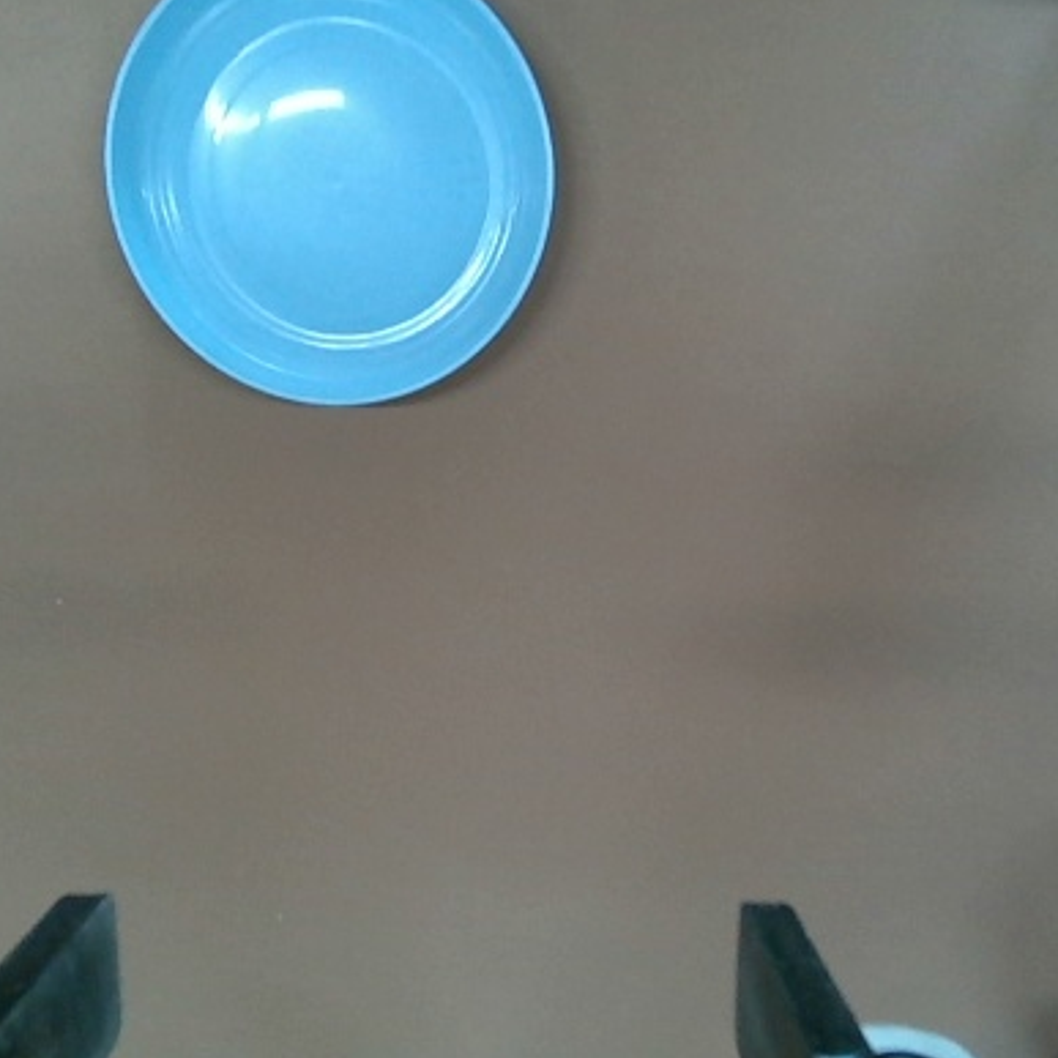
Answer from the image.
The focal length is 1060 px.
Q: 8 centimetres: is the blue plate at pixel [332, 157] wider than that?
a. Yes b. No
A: a.
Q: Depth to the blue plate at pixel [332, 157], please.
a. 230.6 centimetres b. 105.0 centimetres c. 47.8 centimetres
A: c.
